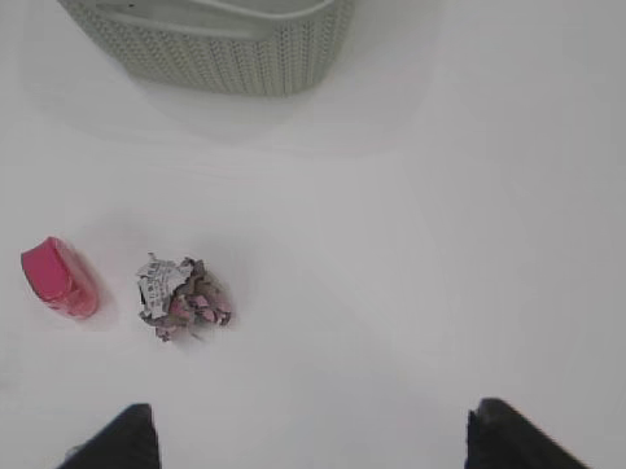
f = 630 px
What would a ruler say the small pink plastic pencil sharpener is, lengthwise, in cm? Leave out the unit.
4.0
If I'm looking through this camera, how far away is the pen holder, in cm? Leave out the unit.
28.7
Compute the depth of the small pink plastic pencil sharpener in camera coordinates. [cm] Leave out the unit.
29.6
